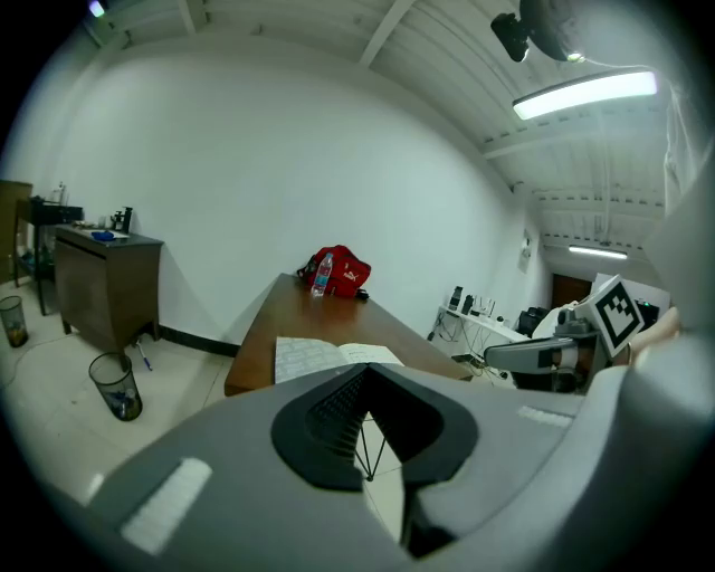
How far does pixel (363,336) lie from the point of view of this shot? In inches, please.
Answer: 19.9 inches
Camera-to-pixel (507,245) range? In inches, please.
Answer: 77.1 inches
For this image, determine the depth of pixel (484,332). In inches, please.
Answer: 75.0 inches
